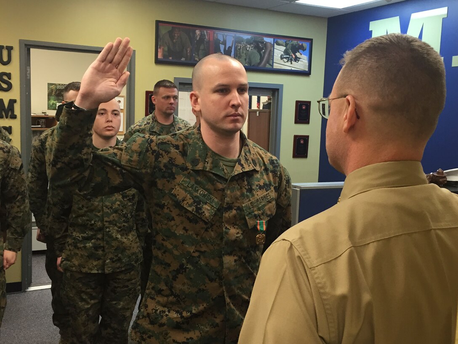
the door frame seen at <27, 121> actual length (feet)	6.2
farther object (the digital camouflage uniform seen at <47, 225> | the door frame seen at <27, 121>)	door frame
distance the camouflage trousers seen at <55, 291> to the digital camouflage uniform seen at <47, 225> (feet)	1.4
